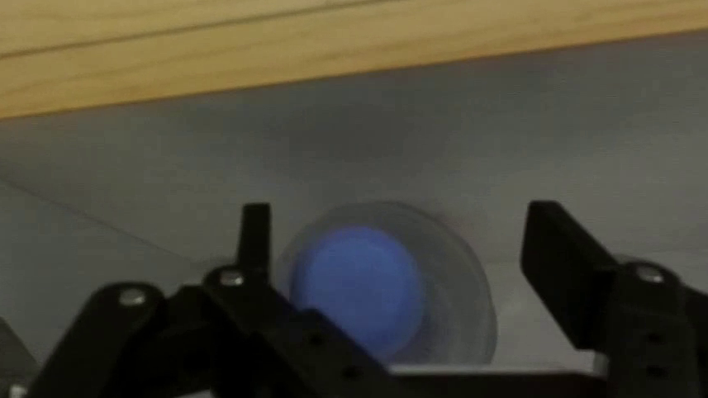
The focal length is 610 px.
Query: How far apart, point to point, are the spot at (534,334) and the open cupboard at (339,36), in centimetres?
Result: 29.2 centimetres
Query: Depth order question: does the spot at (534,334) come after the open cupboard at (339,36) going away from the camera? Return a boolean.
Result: True
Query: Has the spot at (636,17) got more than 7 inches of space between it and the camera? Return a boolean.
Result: False
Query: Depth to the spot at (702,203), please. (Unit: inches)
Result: 10.0 inches
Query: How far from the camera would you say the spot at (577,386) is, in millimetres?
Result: 98 millimetres
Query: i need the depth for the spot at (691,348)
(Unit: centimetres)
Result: 10.0 centimetres
